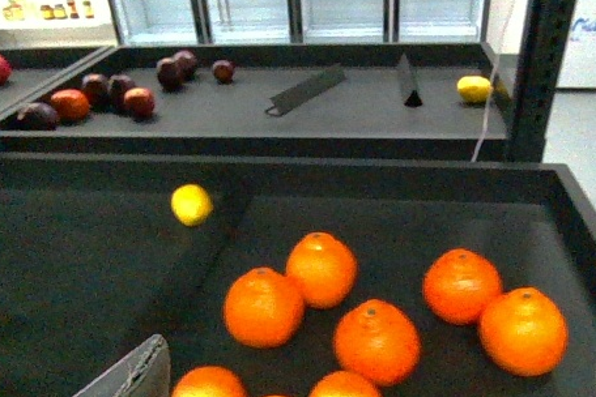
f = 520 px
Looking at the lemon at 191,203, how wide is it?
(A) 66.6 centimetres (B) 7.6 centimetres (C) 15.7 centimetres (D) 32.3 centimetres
(B)
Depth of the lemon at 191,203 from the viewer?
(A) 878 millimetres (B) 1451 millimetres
(A)
